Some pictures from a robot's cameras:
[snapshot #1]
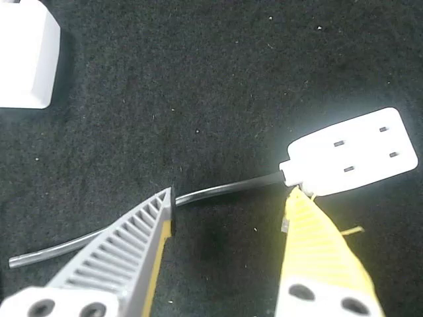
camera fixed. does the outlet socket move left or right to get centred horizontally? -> Left.
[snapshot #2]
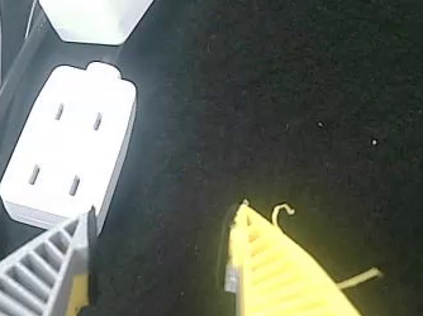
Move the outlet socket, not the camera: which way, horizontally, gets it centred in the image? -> Right.
